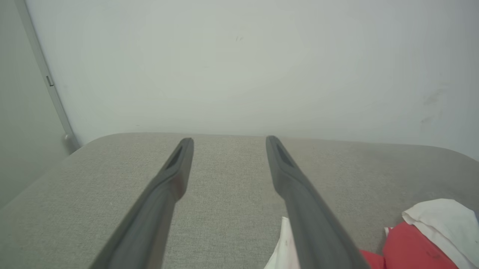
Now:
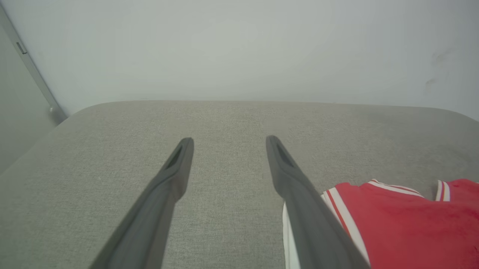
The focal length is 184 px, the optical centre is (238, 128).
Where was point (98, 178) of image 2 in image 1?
[110, 203]
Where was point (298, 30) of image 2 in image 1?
[297, 75]
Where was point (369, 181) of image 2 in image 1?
[364, 215]
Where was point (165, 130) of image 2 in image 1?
hidden
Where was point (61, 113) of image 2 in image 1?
[75, 141]
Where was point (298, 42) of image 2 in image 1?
[296, 84]
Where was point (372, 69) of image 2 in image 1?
[367, 109]
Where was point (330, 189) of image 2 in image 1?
hidden
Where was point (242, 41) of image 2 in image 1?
[247, 83]
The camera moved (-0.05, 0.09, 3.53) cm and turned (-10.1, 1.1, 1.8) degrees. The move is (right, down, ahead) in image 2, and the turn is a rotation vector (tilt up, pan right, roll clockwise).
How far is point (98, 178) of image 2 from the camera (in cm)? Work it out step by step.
Same point in image 1: (110, 203)
Lens distortion: small
With the camera's turn undone = (110, 203) rotated by (10.1, -1.1, -1.8) degrees = (114, 172)
Shift in x = 114 - 98 = 16 px
Pixels from centre = 114 - 238 = -124 px
Depth = (focal length × move right - pixels from centre × move ahead) / shift = (184 × (-0.05) - (-124) × 3.53) / 16 = (-9.2 - (-437.72)) / 16 = 428.52 / 16 = 26.8 cm
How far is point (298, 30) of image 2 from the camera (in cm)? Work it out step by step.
Same point in image 1: (297, 75)
Lens distortion: small
With the camera's turn undone = (297, 75) rotated by (10.1, -1.1, -1.8) degrees = (295, 36)
Shift in y = 36 - 30 = 6 px, too small to triangulate
Estimated depth ≈ 54.4 cm
